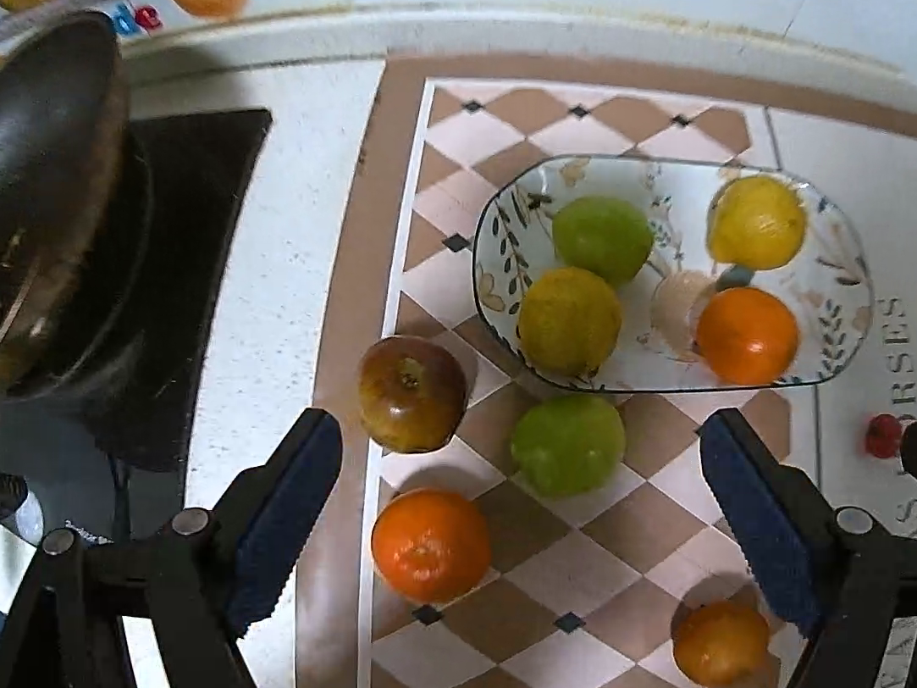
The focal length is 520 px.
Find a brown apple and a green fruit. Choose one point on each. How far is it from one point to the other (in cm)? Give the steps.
Brown apple: at (414, 394), depth ~ 25.2 cm
Green fruit: at (602, 239), depth ~ 28.6 cm
Difference in the image plane ~ 12.7 cm
Depth difference = 28.6 - 25.2 = 3.4 cm
Straight-line distance = sqrt(difference in the image plane**2 + depth difference**2) = sqrt(12.7**2 + 3.4**2) = 13.1 cm
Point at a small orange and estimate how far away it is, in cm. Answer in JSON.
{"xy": [720, 641], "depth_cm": 20.6}
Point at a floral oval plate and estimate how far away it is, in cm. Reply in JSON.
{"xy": [846, 288], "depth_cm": 31.6}
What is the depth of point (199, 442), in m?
0.286
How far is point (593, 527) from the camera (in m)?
0.275
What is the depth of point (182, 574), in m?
0.059
